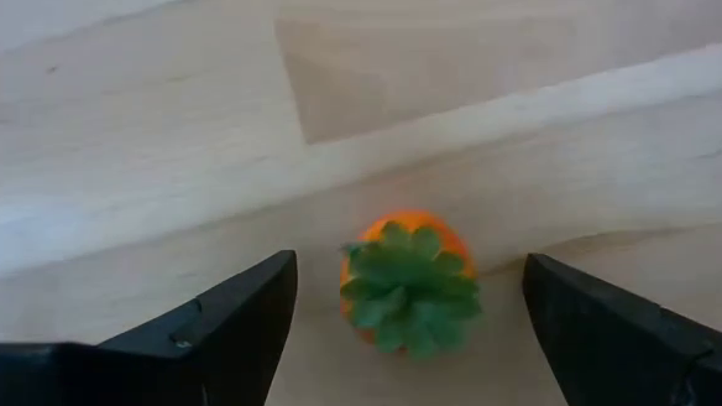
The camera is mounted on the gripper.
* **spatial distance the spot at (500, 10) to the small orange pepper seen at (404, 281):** 7.5 centimetres
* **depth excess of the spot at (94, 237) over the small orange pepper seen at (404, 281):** 3.3 centimetres
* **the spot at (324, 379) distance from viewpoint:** 11.9 centimetres
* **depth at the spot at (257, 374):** 8.3 centimetres
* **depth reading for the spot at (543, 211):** 11.0 centimetres
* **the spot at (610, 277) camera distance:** 11.0 centimetres
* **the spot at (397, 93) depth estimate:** 10.9 centimetres
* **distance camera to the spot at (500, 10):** 10.5 centimetres
